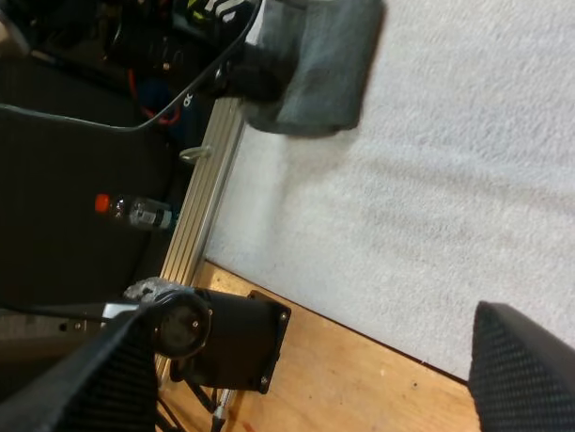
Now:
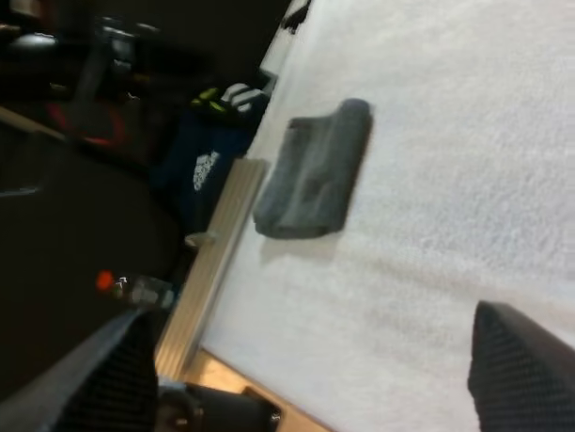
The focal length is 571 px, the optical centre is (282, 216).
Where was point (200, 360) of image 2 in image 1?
[205, 271]
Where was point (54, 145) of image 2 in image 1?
[37, 68]
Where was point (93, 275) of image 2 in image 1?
[89, 199]
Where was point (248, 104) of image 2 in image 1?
[234, 13]
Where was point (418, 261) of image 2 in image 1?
[414, 158]
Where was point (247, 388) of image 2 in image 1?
[253, 291]
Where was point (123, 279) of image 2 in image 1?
[120, 200]
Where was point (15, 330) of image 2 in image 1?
[19, 256]
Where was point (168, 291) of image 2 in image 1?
[166, 211]
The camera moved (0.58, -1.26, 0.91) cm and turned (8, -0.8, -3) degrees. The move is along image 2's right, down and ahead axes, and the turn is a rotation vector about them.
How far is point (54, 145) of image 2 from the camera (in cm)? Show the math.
Match in image 1: (37, 68)
Lens distortion: small
Corrected for the turn = (37, 68) rotated by (-8, 0.8, 3) degrees = (59, 139)
Shift in y = 139 - 145 = -6 px, too small to triangulate
Depth ≈ 132.0 cm
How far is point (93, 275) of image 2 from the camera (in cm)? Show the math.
Match in image 1: (89, 199)
Lens distortion: small
Corrected for the turn = (89, 199) rotated by (-8, 0.8, 3) degrees = (96, 269)
Shift in y = 269 - 275 = -6 px, too small to triangulate
Depth ≈ 136.3 cm
